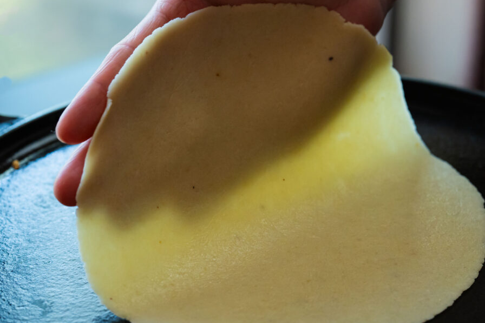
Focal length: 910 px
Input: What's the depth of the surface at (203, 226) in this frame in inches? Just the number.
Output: 13.3
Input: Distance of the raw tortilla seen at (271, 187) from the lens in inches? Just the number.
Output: 14.2
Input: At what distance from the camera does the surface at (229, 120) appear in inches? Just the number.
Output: 13.7
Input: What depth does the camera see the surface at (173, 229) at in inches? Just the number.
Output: 13.1
